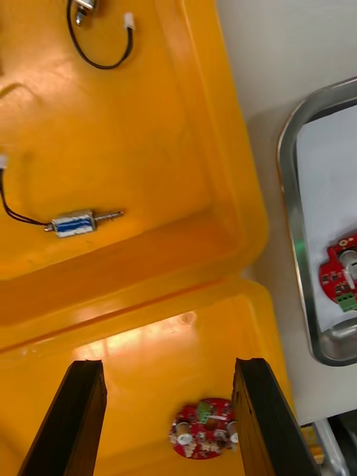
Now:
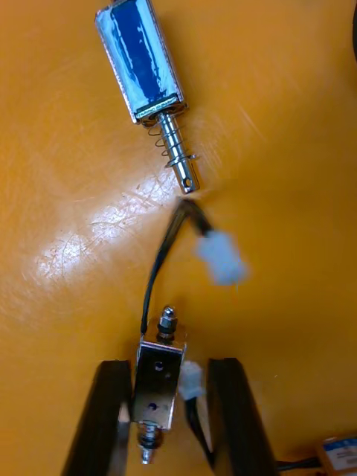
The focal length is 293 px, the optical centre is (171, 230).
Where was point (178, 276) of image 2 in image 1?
out of view
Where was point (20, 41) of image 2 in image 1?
out of view
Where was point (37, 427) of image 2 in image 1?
out of view
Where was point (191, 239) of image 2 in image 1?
out of view
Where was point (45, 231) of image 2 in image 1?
out of view
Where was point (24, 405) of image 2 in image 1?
out of view
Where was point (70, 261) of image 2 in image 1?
out of view
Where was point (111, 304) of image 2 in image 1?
out of view
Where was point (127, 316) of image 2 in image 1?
out of view
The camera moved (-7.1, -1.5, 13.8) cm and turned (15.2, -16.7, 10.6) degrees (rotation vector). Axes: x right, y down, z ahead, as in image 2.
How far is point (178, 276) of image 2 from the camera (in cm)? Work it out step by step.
In image 1: out of view, so can't triangulate
Depth by eye: about 9.9 cm
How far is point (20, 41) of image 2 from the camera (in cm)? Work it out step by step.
In image 1: out of view, so can't triangulate
Depth by eye: about 9.5 cm
